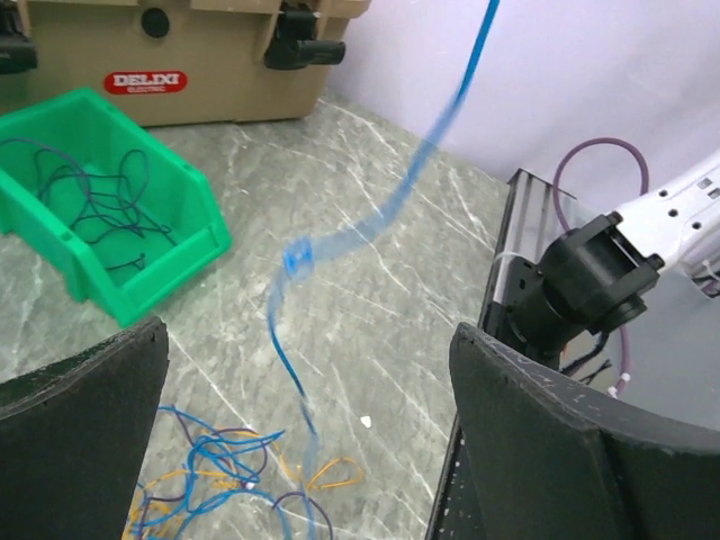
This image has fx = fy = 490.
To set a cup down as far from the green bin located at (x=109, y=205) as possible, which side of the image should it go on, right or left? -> right
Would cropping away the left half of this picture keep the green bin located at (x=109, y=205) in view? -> no
